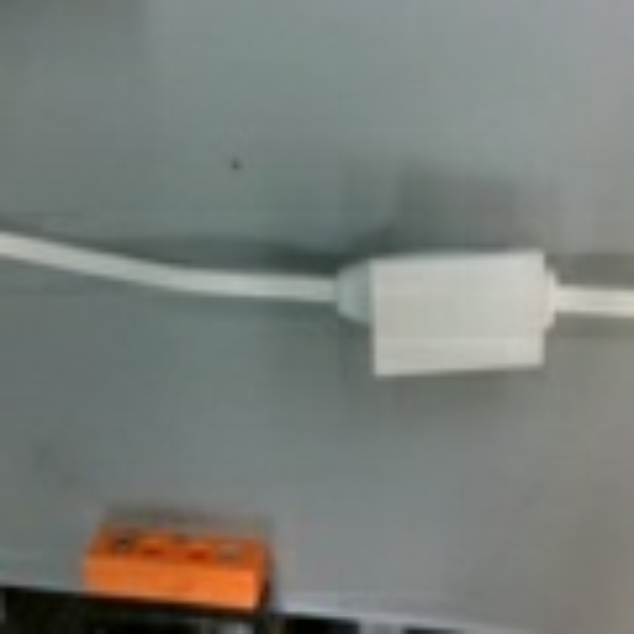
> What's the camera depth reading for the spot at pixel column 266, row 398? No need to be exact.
25 cm
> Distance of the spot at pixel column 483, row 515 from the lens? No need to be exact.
25 cm
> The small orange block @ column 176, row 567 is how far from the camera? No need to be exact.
26 cm
